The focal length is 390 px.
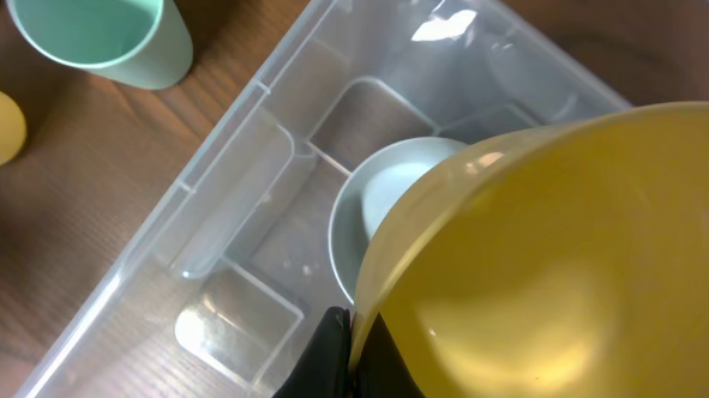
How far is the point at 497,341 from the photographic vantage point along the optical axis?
0.140m

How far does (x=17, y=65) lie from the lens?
0.900 ft

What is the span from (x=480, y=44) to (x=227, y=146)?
127 millimetres

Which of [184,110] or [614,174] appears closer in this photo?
[614,174]

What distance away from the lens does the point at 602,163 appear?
0.121m

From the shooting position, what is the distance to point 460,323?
0.137 meters

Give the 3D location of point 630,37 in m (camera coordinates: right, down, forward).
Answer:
(0.218, -0.127, 0.307)

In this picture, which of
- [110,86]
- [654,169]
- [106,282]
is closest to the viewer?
[654,169]

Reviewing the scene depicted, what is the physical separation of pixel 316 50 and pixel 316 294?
7.12 inches

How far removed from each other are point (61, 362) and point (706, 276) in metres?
0.234

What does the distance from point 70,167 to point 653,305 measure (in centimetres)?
34.8

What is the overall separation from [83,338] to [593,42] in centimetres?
37.7

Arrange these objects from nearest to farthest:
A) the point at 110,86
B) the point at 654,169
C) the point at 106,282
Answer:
1. the point at 654,169
2. the point at 106,282
3. the point at 110,86

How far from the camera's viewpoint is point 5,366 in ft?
0.911

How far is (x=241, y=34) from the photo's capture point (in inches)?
11.25

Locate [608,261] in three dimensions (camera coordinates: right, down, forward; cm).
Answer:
(8.9, 2.2, 13.6)

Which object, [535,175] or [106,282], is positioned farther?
[106,282]

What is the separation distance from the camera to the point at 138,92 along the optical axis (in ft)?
0.923

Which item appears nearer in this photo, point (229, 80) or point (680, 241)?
point (680, 241)

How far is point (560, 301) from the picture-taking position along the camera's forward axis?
139 millimetres

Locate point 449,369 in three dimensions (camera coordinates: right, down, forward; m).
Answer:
(0.033, 0.060, 0.137)

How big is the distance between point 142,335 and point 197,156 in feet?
0.654

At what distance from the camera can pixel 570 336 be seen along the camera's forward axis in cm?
14.1
